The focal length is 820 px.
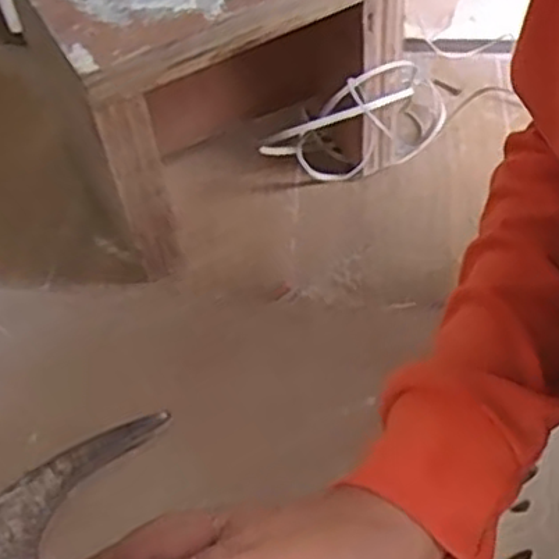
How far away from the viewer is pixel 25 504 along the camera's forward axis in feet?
0.802

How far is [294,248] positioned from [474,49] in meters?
0.311

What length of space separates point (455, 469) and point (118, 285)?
0.462 m

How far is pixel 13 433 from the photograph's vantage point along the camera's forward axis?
23.24 inches

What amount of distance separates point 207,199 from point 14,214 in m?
0.169

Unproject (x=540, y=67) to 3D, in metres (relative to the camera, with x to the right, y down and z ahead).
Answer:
(0.110, -0.089, 0.334)

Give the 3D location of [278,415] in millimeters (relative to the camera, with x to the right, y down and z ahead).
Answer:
(1, 93, 579)

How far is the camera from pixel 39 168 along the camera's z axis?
0.791 meters

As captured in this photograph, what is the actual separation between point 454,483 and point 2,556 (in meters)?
0.138

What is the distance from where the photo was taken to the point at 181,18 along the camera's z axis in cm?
53.5

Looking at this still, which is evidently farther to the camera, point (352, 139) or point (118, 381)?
point (352, 139)

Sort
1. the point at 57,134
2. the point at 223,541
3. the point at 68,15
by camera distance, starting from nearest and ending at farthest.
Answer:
1. the point at 223,541
2. the point at 68,15
3. the point at 57,134

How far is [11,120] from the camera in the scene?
2.695ft

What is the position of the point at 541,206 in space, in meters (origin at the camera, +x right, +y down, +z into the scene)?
(0.109, -0.030, 0.334)

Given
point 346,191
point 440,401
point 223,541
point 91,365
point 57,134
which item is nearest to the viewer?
point 223,541

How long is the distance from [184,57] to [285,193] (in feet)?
0.751

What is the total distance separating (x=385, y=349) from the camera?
2.035 feet

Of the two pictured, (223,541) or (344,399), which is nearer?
(223,541)

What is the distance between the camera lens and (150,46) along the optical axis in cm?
52.5

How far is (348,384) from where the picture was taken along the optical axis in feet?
1.964

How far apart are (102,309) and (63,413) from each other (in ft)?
0.285

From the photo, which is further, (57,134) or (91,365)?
(57,134)

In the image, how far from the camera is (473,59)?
0.824 m
